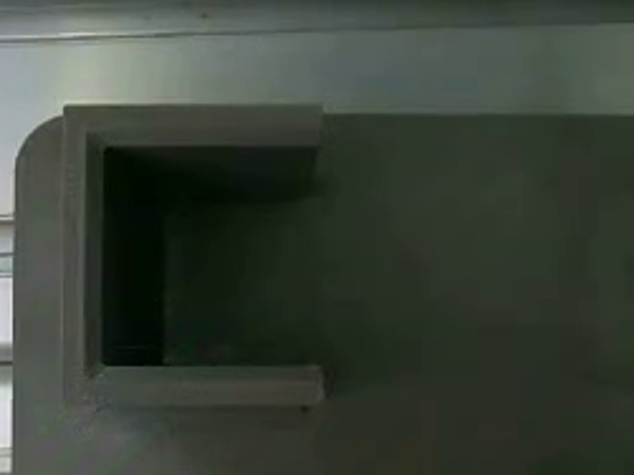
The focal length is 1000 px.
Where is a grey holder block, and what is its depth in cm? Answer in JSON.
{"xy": [160, 180], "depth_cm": 14.8}
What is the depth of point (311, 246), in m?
0.165
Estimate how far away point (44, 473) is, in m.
0.163
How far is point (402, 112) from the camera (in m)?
0.171
